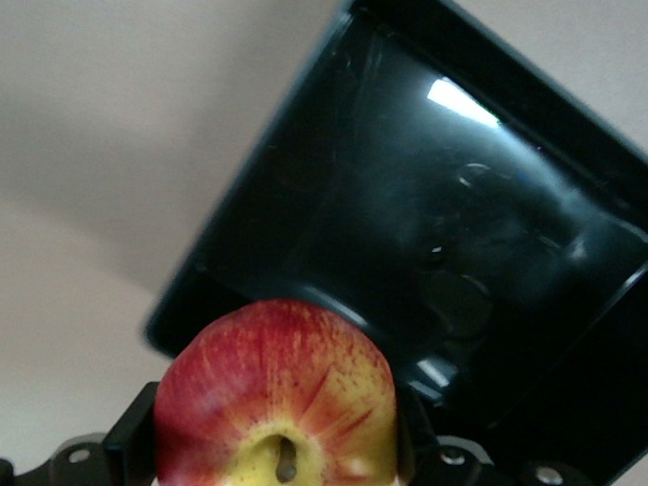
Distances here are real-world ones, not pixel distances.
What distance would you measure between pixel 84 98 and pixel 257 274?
0.175 metres

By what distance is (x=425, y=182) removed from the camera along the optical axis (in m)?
0.352

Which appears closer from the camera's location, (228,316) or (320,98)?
(228,316)

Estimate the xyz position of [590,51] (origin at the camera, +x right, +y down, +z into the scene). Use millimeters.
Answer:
(180, -129, 325)

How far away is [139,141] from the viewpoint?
0.335 m

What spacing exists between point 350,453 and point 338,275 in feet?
0.829

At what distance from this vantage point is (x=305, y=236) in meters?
0.364

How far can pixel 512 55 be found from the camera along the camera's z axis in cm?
22.5

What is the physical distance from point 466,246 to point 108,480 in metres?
0.316

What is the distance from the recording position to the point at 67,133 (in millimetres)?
331

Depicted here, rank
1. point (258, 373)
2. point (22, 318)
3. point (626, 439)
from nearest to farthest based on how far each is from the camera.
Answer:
point (258, 373), point (626, 439), point (22, 318)

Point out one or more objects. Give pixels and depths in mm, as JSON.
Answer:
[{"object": "box", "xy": [467, 246], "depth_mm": 371}, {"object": "apple", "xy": [275, 419], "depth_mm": 124}]

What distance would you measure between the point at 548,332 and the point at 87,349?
1.260 ft

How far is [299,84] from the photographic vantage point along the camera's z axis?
230mm

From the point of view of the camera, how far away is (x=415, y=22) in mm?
276

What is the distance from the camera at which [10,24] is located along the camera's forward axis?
11.97 inches

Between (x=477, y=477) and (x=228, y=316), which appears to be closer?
(x=477, y=477)

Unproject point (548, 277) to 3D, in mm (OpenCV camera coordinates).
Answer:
(177, 27, 384)
